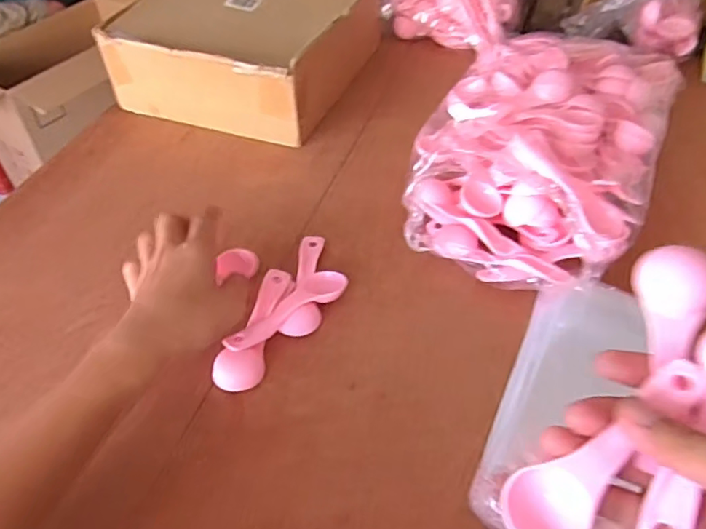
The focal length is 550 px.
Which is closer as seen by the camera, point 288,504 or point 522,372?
point 288,504

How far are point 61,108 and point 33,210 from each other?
156.3cm

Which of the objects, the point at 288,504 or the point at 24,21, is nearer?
the point at 288,504

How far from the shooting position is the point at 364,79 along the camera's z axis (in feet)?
2.403

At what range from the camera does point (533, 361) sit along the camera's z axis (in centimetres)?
40.5

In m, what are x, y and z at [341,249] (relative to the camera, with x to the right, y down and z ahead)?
(-0.012, -0.014, 0.514)

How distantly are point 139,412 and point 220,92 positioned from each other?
37.7 centimetres

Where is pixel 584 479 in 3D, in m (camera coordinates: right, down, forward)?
(0.105, 0.099, 0.264)

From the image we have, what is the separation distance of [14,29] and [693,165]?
2.554 meters

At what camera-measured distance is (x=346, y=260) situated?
1.649 feet

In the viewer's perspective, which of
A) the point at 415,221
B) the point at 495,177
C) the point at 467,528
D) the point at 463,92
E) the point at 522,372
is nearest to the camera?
the point at 467,528

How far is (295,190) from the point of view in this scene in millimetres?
583

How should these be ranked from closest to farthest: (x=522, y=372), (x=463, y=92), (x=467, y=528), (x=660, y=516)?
(x=660, y=516)
(x=467, y=528)
(x=522, y=372)
(x=463, y=92)

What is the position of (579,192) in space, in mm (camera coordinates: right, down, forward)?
(179, -57, 459)

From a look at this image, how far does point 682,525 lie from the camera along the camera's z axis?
25.6cm

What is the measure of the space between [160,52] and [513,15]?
0.486 metres

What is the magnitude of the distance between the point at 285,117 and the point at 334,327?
0.883 feet

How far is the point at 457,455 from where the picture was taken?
1.227ft

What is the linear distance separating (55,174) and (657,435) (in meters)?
0.629

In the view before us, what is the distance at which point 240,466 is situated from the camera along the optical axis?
0.371 metres

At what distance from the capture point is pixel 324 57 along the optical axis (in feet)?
2.027

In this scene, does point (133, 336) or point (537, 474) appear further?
point (133, 336)

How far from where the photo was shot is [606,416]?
10.61 inches
